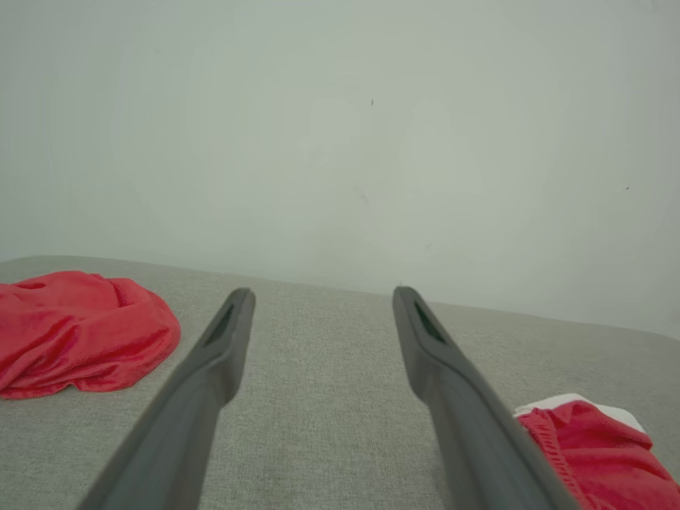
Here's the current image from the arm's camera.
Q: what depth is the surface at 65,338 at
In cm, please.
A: Its depth is about 21.9 cm.
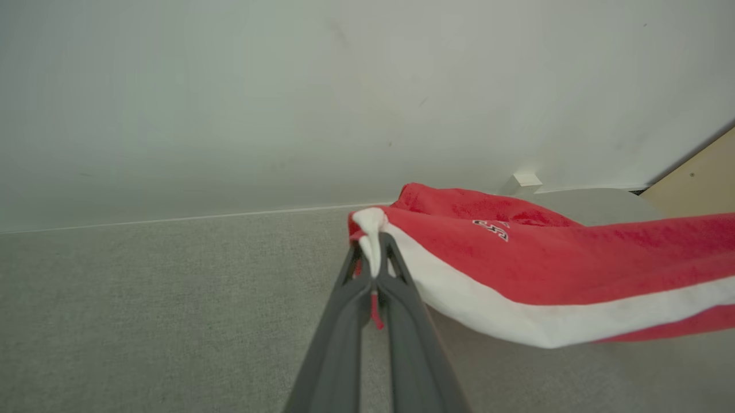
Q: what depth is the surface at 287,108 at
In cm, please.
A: Its depth is about 39.9 cm.
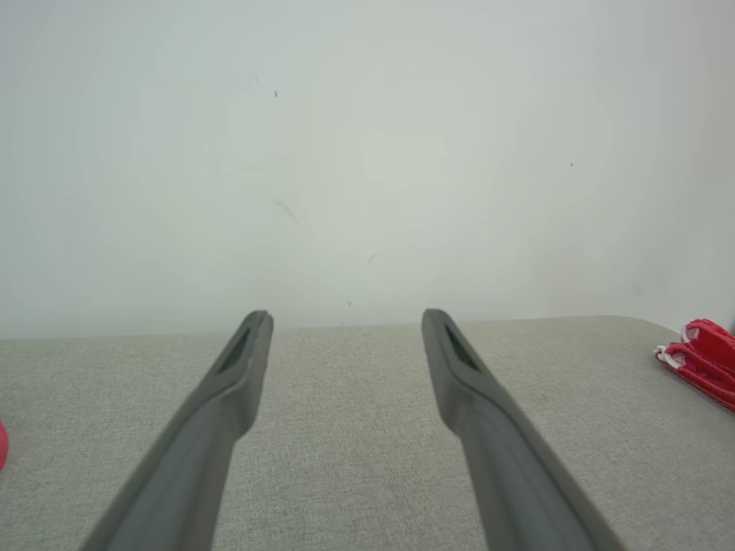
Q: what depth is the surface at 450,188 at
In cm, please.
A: Its depth is about 67.3 cm.
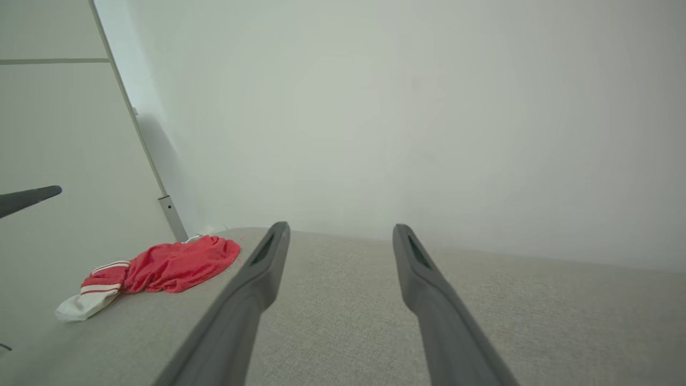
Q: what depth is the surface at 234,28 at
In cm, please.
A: Its depth is about 70.7 cm.
